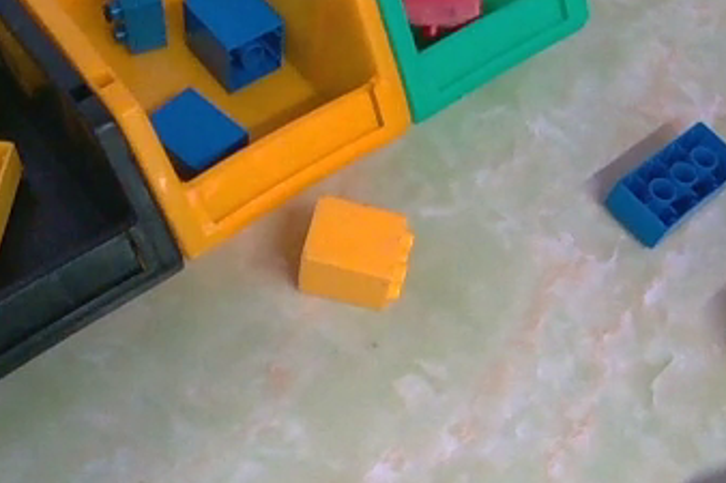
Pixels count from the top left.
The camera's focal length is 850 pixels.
If the orange bin at [308, 142] had to go to where the yellow brick at [355, 252] is, what would the move be in the camera's left/right, up/down and forward/back directions? Report lengths in cm.

right: 2.0cm, down: 4.6cm and back: 1.2cm

Quick check: is the yellow brick at [355, 252] less than 2cm wide?

nope

